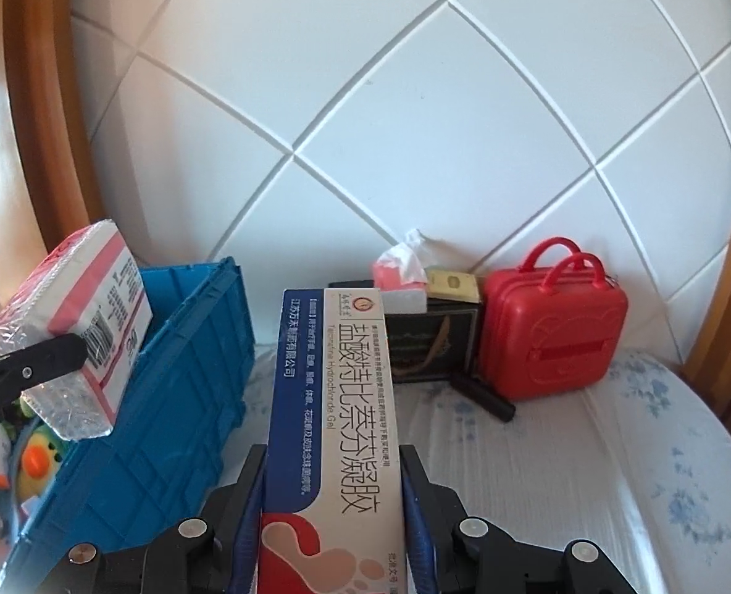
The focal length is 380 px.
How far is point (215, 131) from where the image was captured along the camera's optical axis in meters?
0.648

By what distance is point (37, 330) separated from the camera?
0.409 feet

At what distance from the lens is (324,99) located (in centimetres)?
62.3

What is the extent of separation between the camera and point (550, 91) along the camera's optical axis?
57.2cm

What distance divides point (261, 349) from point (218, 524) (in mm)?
827

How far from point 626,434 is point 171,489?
785 mm

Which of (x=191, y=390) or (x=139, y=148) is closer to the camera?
(x=191, y=390)

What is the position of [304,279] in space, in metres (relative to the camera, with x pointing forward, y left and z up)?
(0.806, 0.130, 0.039)

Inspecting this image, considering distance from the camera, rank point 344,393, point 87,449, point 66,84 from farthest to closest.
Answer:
point 66,84
point 87,449
point 344,393

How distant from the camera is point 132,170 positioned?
675 millimetres

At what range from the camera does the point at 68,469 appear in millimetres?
222

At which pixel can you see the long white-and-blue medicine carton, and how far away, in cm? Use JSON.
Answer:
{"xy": [335, 465], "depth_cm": 9.6}

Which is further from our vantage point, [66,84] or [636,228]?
[636,228]

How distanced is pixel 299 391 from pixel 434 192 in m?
0.648

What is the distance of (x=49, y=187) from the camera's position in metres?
0.573

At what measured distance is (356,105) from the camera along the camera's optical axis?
0.628 m

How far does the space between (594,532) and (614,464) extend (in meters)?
0.154

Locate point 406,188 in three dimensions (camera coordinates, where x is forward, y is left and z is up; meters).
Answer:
(0.700, -0.079, 0.208)
